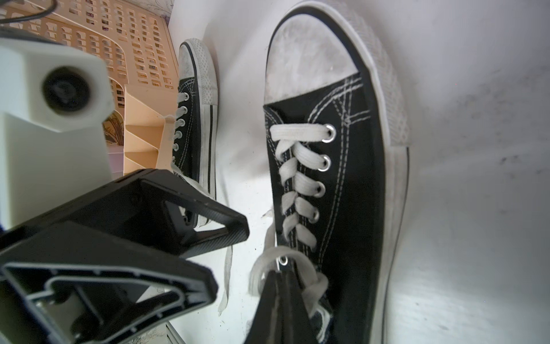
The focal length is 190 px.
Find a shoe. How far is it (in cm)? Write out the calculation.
Location: (193, 148)
Edges: (176, 118), (217, 119)
Size in pixels = √((217 − 176)² + (119 − 118)²) = 41 px
True size ≈ 5.5 cm
Depth = focal length × true size / size in pixels = 190 × 5.5 / 41 = 25.5 cm
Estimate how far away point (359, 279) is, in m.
0.104
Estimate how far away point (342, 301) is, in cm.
11.3
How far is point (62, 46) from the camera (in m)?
0.095
